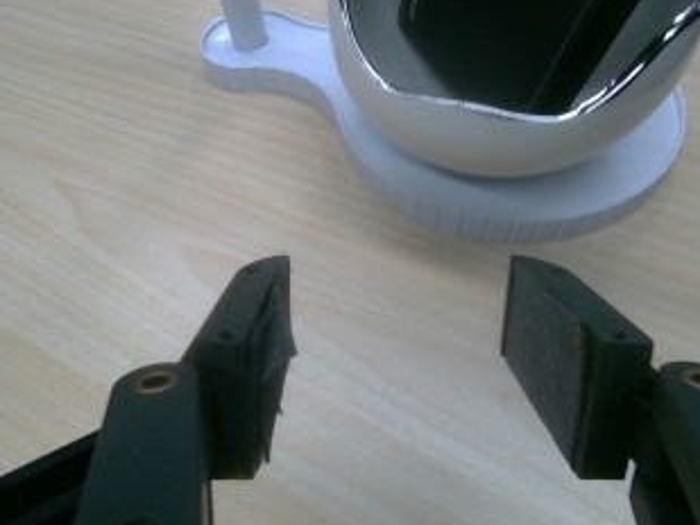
The z-distance from the camera to the surface at 476,234 is 0.207 metres.
In this image, the depth of the surface at 134,302 is roughly 0.206 metres.
Comparing the surface at 649,37 with the surface at 173,304, the object at greater depth is the surface at 173,304.
The camera's distance to the surface at 694,93 comes out to 0.251 metres.
Looking through the camera, the surface at 322,408 is about 0.176 metres away.
The picture puts the surface at 587,419 at a depth of 0.075 metres.
